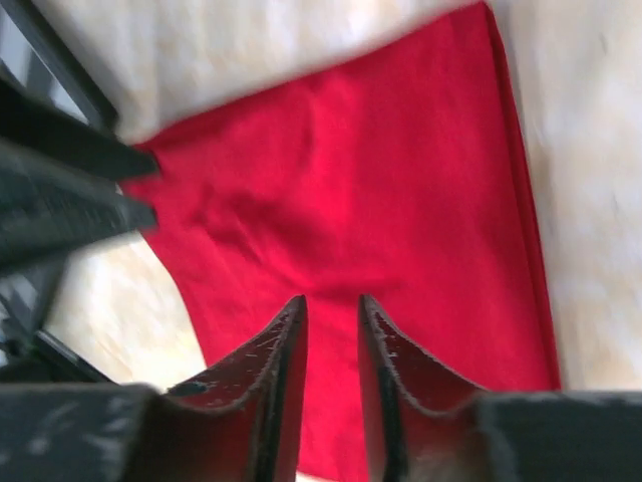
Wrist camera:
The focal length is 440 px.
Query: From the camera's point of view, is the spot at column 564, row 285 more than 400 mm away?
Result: No.
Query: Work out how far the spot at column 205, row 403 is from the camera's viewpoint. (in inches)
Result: Approximately 2.6 in.
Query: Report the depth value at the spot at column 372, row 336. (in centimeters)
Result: Approximately 10.3 cm.
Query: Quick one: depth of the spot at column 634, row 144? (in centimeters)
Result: Approximately 14.1 cm.
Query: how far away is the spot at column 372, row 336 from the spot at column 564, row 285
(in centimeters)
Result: Approximately 10.5 cm.
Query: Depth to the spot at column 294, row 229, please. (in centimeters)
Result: Approximately 23.5 cm.
